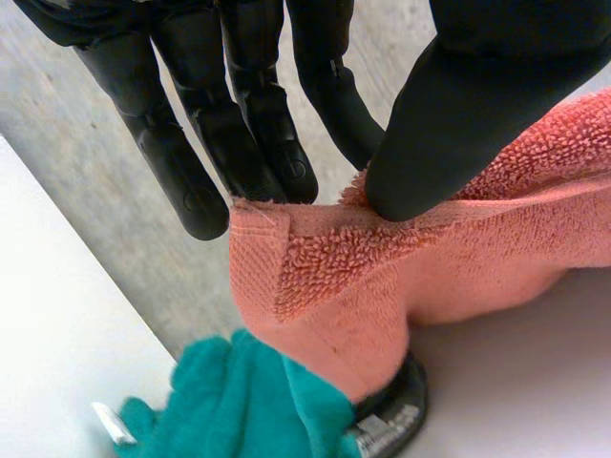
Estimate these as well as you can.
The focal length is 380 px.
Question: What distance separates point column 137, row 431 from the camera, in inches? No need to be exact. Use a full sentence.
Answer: The z-distance from the camera to point column 137, row 431 is 14in.

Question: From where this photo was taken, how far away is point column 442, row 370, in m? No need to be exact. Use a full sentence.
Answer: The depth of point column 442, row 370 is 0.35m.

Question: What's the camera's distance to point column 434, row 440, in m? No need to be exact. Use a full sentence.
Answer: Point column 434, row 440 is at a depth of 0.29m.

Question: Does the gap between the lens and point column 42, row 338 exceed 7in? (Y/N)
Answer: Y

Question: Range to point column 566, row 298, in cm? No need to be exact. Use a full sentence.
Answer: Point column 566, row 298 lies at roughly 34cm from the camera.

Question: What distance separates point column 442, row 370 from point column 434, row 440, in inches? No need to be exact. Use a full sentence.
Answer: Point column 442, row 370 and point column 434, row 440 sit about 3in from each other.

